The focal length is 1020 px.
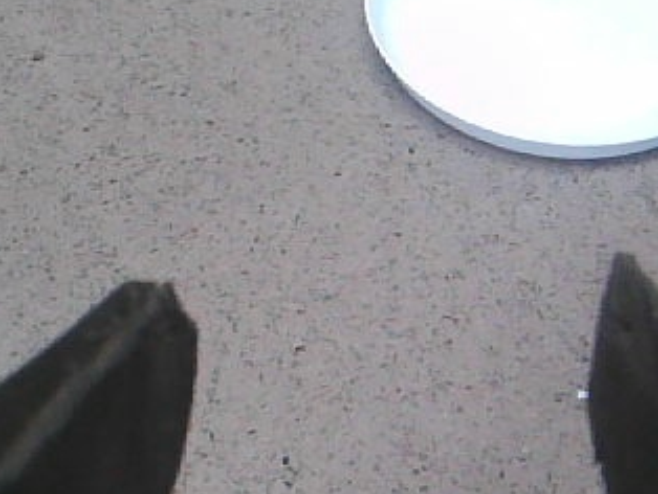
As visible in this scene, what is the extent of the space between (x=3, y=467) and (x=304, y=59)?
0.40m

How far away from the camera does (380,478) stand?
346mm

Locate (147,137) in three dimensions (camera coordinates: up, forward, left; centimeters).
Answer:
(4.7, 44.3, 7.8)

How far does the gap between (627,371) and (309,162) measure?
0.32 meters

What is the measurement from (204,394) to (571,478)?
12.7cm

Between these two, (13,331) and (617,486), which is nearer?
(617,486)

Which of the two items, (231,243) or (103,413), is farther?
(231,243)

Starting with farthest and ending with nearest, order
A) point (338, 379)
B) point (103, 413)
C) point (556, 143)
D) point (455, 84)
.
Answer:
point (455, 84)
point (556, 143)
point (338, 379)
point (103, 413)

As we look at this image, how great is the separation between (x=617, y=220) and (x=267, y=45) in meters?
0.18

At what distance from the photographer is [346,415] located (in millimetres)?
360

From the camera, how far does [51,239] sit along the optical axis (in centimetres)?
41.5

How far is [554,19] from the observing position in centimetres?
46.2

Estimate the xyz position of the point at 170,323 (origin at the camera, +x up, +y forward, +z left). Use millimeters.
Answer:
(-8, 113, 17)

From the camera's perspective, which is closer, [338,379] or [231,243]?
[338,379]

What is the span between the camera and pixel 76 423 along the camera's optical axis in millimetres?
91

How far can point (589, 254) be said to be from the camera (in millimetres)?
388

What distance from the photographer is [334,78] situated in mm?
454

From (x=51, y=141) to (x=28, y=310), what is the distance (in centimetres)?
8.5

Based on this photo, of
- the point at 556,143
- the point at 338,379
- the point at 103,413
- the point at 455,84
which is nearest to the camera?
the point at 103,413

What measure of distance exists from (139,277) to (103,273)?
0.046ft

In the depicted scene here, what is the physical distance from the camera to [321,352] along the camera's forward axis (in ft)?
1.23

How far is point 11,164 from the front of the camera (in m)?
0.44

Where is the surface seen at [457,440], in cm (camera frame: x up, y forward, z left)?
(-6.4, 35.1, -4.3)
